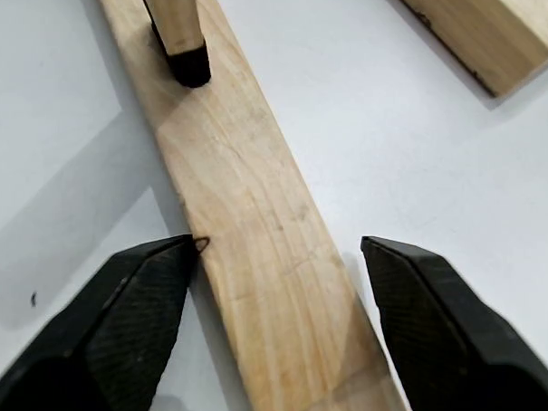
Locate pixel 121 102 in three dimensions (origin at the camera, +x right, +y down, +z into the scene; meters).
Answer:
(-0.064, -0.043, 0.120)

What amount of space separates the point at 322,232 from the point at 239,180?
0.106 ft

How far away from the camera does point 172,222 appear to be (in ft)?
0.348

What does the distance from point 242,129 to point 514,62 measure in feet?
0.422

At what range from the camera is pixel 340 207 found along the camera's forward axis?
0.366ft

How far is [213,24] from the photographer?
0.366 feet

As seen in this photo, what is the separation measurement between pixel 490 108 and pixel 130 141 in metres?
0.167

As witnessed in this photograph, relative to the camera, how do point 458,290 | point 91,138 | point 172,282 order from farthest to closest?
point 91,138, point 172,282, point 458,290

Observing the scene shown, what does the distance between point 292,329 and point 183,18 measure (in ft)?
0.313

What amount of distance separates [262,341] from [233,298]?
0.015 m

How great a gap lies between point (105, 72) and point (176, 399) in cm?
13.3

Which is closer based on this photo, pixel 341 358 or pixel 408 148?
pixel 341 358

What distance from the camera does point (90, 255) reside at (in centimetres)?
9.8

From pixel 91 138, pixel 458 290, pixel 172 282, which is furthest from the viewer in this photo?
pixel 91 138

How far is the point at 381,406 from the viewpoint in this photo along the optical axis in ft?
0.235

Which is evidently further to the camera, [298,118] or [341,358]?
[298,118]

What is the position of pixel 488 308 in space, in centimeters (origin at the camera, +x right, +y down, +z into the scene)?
(4.4, 2.1, 5.4)

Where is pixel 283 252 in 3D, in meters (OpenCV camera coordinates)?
(0.003, 0.015, 0.085)

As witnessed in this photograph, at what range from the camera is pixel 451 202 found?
11.6 cm

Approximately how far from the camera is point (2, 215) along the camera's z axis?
99mm

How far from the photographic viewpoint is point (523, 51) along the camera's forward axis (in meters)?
0.122

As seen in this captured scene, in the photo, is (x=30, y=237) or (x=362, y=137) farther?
(x=362, y=137)

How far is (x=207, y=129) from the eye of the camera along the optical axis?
9.7 centimetres
